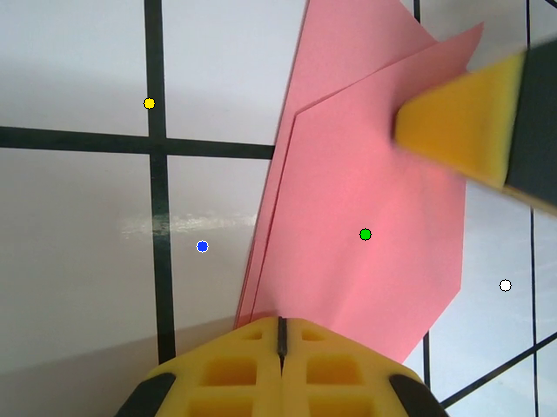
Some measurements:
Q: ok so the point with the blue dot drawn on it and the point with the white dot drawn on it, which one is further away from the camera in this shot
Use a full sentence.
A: Given the point with the blue dot drawn on it and the point with the white dot drawn on it, the farther one from the lens is the point with the white dot drawn on it.
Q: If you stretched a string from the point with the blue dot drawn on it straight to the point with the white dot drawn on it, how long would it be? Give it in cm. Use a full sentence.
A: The straight-line distance between the point with the blue dot drawn on it and the point with the white dot drawn on it is 16.1 cm.
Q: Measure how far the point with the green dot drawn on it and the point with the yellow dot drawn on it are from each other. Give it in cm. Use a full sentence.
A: A string stretched from the point with the green dot drawn on it to the point with the yellow dot drawn on it would measure 7.7 cm.
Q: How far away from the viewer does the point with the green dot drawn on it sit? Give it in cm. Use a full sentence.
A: The image puts the point with the green dot drawn on it at a depth of 11.5 cm.
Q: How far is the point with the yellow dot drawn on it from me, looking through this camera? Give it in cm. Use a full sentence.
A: From the lens, the point with the yellow dot drawn on it is about 7.7 cm away.
